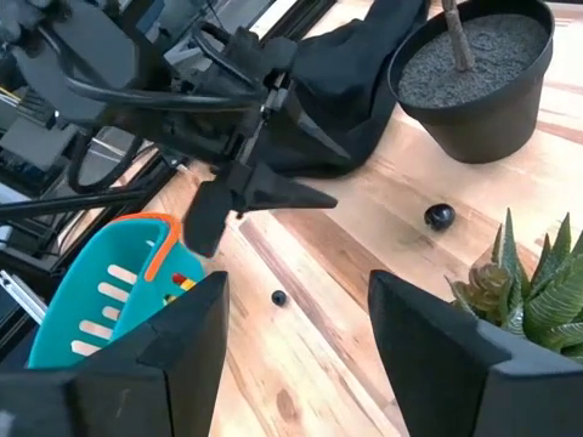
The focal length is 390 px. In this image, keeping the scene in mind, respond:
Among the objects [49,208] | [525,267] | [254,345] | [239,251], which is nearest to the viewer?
[525,267]

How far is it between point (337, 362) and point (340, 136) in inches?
9.79

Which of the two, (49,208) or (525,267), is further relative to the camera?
(49,208)

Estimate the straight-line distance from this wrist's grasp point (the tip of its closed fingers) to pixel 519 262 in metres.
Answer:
0.188

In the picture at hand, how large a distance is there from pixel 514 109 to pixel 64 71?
30.9 centimetres

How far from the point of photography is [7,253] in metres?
0.604

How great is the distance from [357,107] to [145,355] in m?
0.440

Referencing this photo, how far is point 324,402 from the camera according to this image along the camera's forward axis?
0.336 m

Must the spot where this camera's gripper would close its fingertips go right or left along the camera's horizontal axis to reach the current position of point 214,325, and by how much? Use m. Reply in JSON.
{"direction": "left", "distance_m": 0.020}

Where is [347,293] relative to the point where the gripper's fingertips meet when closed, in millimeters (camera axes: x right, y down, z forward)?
(49, 52, 269)

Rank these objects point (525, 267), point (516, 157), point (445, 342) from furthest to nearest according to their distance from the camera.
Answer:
1. point (516, 157)
2. point (525, 267)
3. point (445, 342)

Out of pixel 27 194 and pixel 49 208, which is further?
pixel 27 194

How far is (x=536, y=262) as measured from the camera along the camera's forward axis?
0.309 meters

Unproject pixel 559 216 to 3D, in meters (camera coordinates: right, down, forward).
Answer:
(0.207, -0.001, 0.317)

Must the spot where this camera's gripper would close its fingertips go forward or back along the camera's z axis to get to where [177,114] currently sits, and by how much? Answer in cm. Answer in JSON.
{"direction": "forward", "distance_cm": 14.6}

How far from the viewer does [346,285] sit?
1.256 feet

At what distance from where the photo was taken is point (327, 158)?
334 mm

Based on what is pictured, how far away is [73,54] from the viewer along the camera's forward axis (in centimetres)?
21.6

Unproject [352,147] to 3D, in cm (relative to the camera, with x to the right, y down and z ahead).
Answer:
(6.7, -7.9, 44.5)

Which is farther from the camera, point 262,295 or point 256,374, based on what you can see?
point 262,295

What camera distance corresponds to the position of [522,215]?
0.332 m

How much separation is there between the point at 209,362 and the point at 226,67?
229 millimetres

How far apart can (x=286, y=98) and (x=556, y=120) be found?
24.1 centimetres

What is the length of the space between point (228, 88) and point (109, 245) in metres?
0.340

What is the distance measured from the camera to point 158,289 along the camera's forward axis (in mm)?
416

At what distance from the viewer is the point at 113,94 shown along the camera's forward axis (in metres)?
0.218

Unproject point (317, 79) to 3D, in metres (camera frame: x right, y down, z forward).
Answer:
(0.032, -0.174, 0.496)
